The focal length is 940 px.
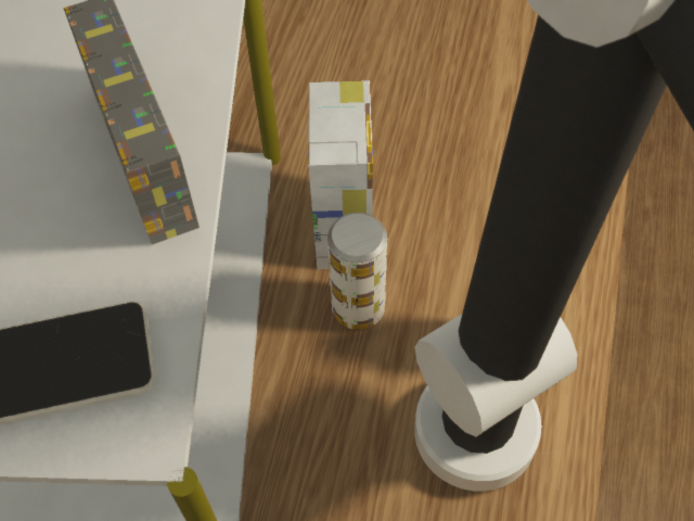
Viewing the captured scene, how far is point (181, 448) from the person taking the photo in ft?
1.920

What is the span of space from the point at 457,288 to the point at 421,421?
0.168 m

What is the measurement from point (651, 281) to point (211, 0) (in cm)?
119.2

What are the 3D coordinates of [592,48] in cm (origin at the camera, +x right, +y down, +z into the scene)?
(10.2, -8.8, 39.2)

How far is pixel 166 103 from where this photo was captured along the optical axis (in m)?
0.737

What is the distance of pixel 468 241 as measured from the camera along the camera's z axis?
98.1 cm

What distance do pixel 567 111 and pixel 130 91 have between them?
1.056ft

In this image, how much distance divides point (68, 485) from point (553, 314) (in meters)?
0.478

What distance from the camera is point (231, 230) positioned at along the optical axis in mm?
982

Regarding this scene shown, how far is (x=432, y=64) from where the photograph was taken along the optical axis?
111.4 centimetres

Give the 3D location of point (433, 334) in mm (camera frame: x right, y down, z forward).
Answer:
(66, 57, 720)

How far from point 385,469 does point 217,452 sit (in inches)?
6.06

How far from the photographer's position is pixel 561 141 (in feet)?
1.469

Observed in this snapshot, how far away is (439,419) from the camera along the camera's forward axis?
83.9 centimetres

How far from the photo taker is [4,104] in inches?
29.12

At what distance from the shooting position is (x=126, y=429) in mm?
593

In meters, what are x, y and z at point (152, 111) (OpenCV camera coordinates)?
(-0.130, -0.099, 0.621)
